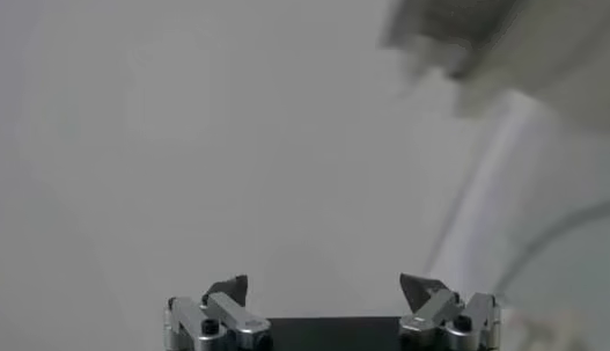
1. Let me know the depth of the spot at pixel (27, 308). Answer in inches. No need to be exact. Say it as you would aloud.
Thirty-two inches.
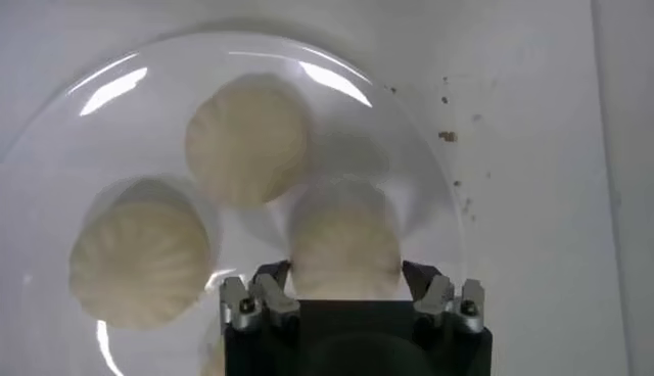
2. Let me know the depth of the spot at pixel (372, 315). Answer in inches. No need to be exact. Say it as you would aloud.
Six inches.
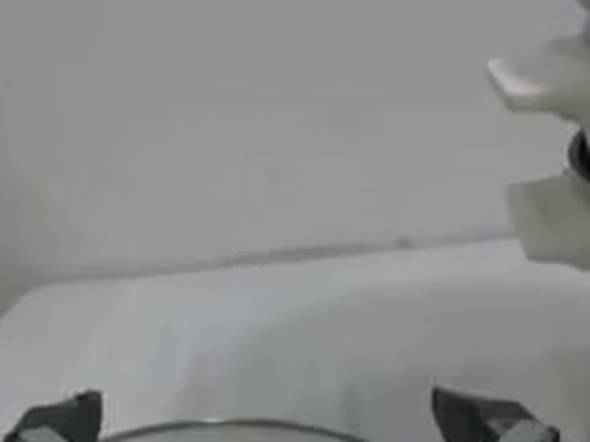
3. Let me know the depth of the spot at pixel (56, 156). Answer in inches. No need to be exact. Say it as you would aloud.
Twenty-eight inches.
